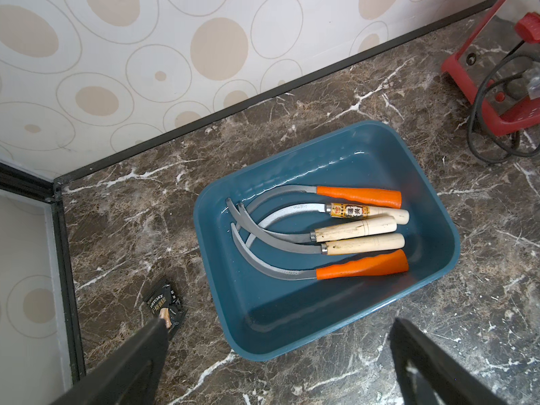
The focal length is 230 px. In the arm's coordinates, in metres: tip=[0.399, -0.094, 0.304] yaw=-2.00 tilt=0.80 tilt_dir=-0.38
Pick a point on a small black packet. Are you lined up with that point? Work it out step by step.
Small black packet: at (165, 304)
Going straight down, the gripper lands at: (289, 297)
Gap right in the image ~ -0.193 m
Gap up in the image ~ -0.010 m
Image right, in the arm's axes = (cos(yaw), sin(yaw)) = (cos(-2.00), sin(-2.00)) = (-0.416, -0.909)
Image up, in the arm's axes = (-sin(yaw), cos(yaw)) = (0.909, -0.416)
Move = gap right * image right + gap up * image up = -0.193 * (-0.416, -0.909) + (-0.010) * (0.909, -0.416) = (0.071, 0.180) m
Goal = tip + move = (0.399, -0.094) + (0.071, 0.180) = (0.470, 0.086) m
Distance to move = sqrt(0.071**2 + 0.180**2) = 0.193 m
Lined up (within 0.02 m)? 0.193 >= 0.02, so no
